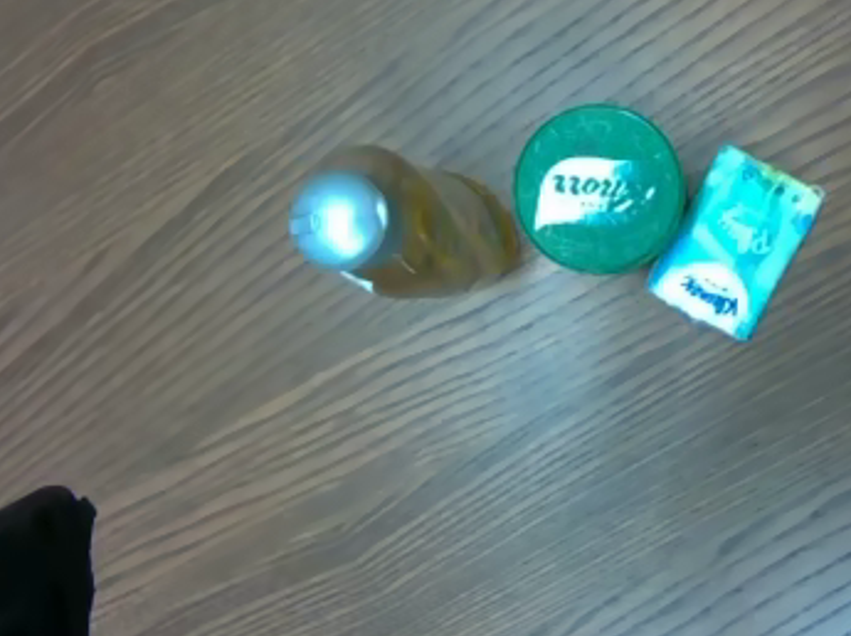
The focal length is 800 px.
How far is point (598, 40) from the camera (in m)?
0.387
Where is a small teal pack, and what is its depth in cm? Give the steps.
Position in the image: (721, 267)
Opposite edges: (693, 318), (776, 167)
Span in pixels = √((776 - 693)² + (318 - 167)²) = 172 px
Physical span ≈ 7.5 cm
Distance from the camera = focal length · physical span / span in pixels = 800 · 7.5 / 172 = 34.9 cm
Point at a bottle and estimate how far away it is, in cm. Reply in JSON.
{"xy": [398, 223], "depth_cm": 24.0}
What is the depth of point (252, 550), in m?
0.418
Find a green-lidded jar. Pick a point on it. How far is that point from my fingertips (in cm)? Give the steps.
Where the fingertips would meet: pixel (511, 535), depth ≈ 9.5 cm
Green-lidded jar: pixel (600, 181), depth ≈ 29.7 cm
Ahead = object depth - fingertip depth = 29.7 - 9.5 = 20.2 cm
Right of the fingertips ≈ 3.2 cm
Down from the fingertips ≈ -5.7 cm
Total distance = √(ahead² + right² + down²) = √(20.2² + 3.2² + (-5.7)²) = 21.2 cm
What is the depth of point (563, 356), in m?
0.388
